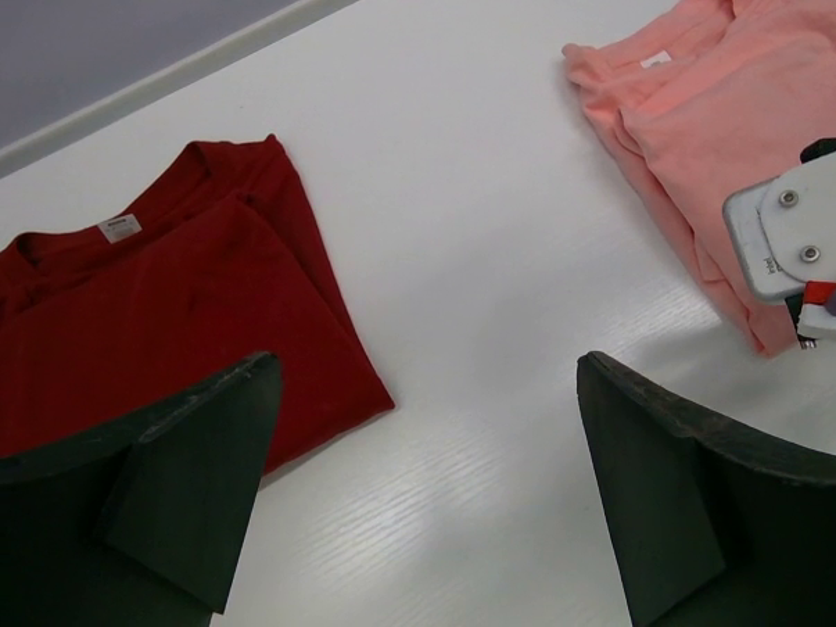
**Question:** Moving the pink cloth at (774, 71) toward the red shirt at (112, 325): is that a move to the left or to the right in this view?
**Answer:** Left.

**Question:** Would the small label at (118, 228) have to move left to line up with the gripper?
**Answer:** Nope.

**Question:** Tell me whether the small label needs to go down or up in the image to reach the pink cloth at (774, 71).
**Answer:** Up.

